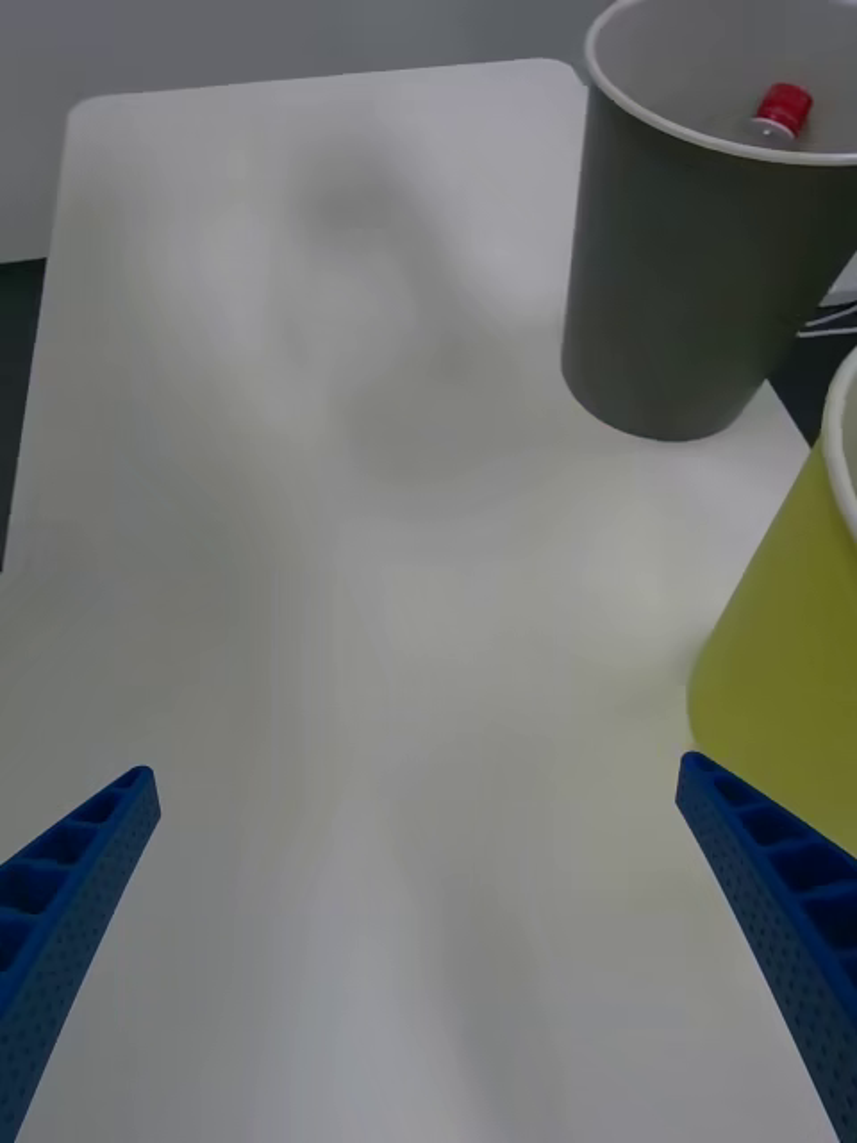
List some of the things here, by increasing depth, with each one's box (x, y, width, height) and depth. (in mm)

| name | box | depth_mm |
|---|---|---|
| yellow bucket | [687, 350, 170, 505] | 315 |
| gray bucket | [562, 0, 295, 439] | 396 |
| bottle with red cap | [739, 82, 73, 68] | 457 |

